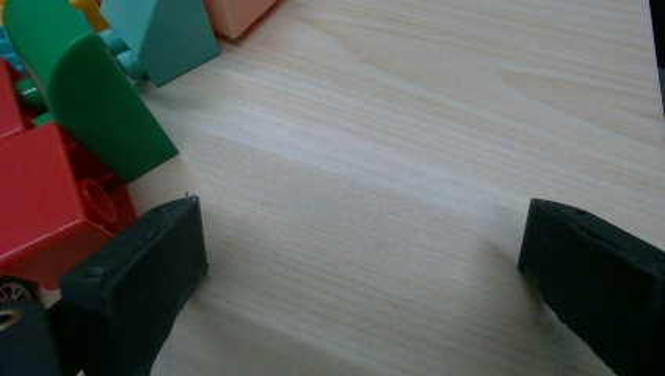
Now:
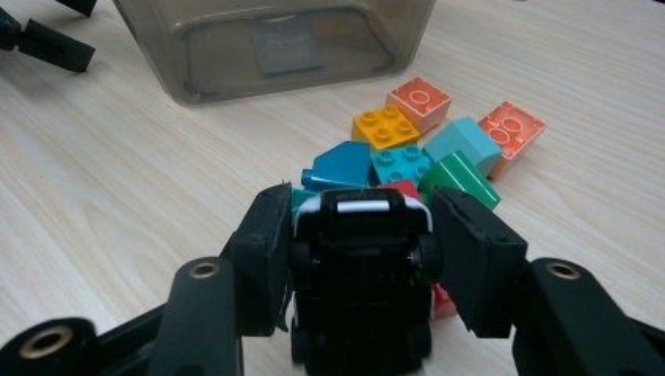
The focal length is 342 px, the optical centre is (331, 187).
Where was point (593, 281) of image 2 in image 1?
on the gripper
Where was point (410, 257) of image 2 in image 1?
moved
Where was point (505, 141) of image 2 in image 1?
out of view
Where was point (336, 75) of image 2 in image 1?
out of view
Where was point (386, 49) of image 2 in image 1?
out of view
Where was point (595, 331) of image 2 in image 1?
on the gripper
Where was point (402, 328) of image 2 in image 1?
out of view
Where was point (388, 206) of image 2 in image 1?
out of view
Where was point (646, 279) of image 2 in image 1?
[454, 123]
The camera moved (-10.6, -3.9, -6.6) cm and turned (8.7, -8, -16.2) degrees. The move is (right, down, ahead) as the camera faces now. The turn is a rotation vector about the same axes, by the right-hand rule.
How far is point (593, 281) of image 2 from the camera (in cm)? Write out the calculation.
Same point in image 1: it moves with the camera, so can't triangulate
Estimated depth ≈ 6.2 cm
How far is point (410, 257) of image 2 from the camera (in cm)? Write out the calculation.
Same point in image 1: it moved, so can't triangulate
Estimated depth ≈ 9.0 cm
